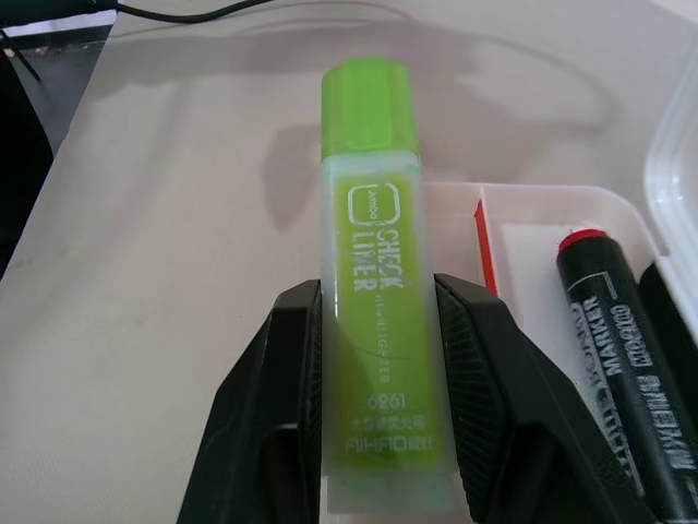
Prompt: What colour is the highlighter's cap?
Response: The highlighter's cap is bright green.

Prompt: For this image, determine the depth of the highlighter at (371,317). Answer in centimetres. Say it as you would aloud.
Response: nine centimetres

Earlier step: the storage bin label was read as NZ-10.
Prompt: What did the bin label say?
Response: The bin label said NZ-10.

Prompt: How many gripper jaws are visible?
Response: Two

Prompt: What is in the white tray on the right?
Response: Black markers

Prompt: Estimate the camera's range to the spot at pixel (26,257). Answer in centimetres. Say it as you would aloud.
Response: seventeen centimetres

